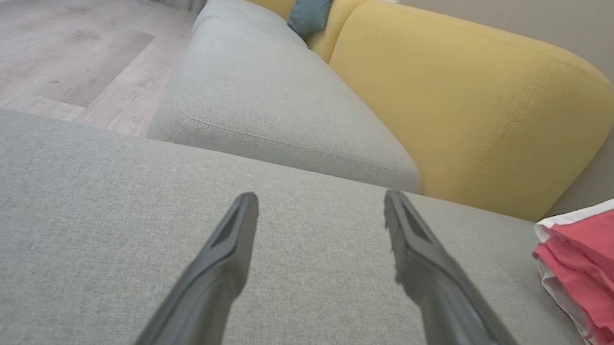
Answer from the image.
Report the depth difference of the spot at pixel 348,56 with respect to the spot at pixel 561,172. 27.0 inches more distance.
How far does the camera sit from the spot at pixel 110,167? It's 12.0 inches away.
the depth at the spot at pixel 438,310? 2.6 inches, roughly.
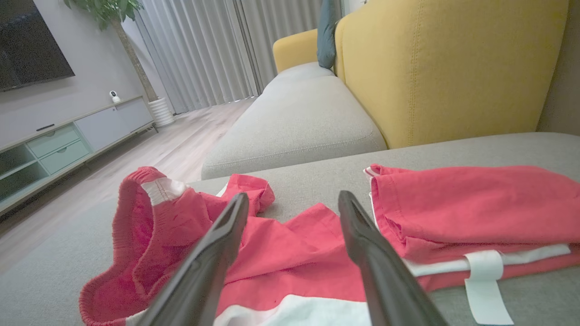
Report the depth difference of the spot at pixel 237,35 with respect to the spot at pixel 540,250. 121.4 inches more distance.
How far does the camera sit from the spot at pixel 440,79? It's 17.3 inches away.
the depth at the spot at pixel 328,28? 60.8 inches, roughly.
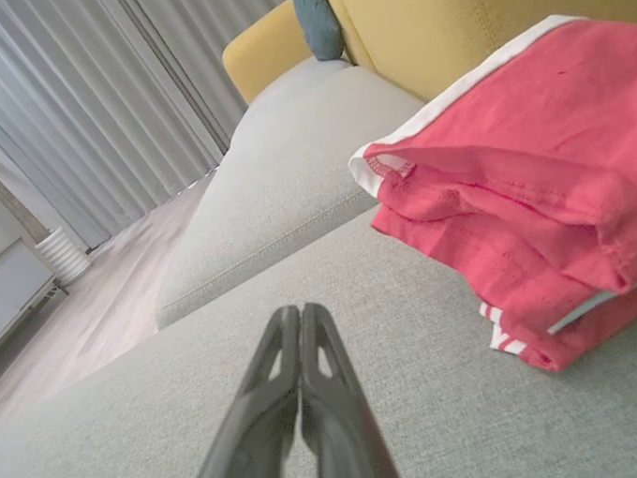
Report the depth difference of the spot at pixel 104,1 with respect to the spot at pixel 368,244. 119.7 inches more distance.
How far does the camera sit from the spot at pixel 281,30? It's 106.4 inches away.
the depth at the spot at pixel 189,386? 13.6 inches, roughly.
